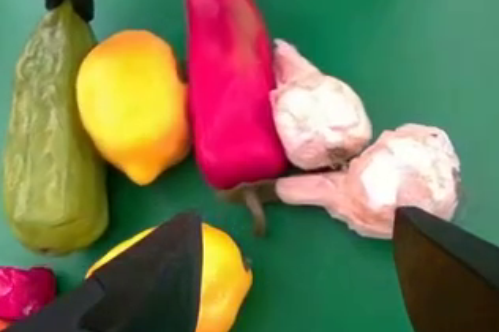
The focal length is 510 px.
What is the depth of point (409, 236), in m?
0.095
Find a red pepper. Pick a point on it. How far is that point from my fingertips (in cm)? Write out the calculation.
Where the fingertips would meet: at (295, 233), depth ≈ 10.9 cm
Red pepper: at (231, 67), depth ≈ 20.7 cm
Ahead = object depth - fingertip depth = 20.7 - 10.9 = 9.8 cm
Right of the fingertips ≈ -1.6 cm
Down from the fingertips ≈ -5.0 cm
Distance = √(ahead² + right² + down²) = √(9.8² + (-1.6)² + (-5.0)²) = 11.1 cm
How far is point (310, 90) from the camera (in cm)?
19.9
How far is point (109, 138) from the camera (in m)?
0.211
